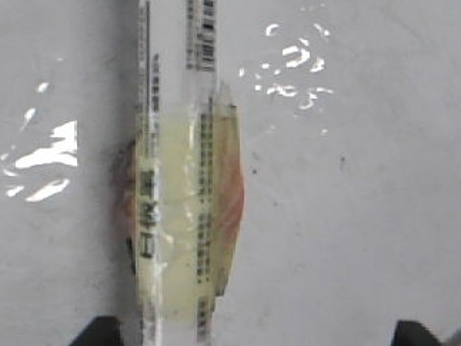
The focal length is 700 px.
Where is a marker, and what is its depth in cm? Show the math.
Location: (177, 140)
Edges: (136, 180), (219, 181)
Apparent size = sqrt((219 - 136)^2 + (181 - 180)^2) = 83 px
True size ≈ 1.7 cm
Depth = focal length * true size / apparent size = 700 * 1.7 / 83 = 14.3 cm
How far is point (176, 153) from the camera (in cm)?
13.9
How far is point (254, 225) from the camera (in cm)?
17.0
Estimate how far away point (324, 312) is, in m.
0.181
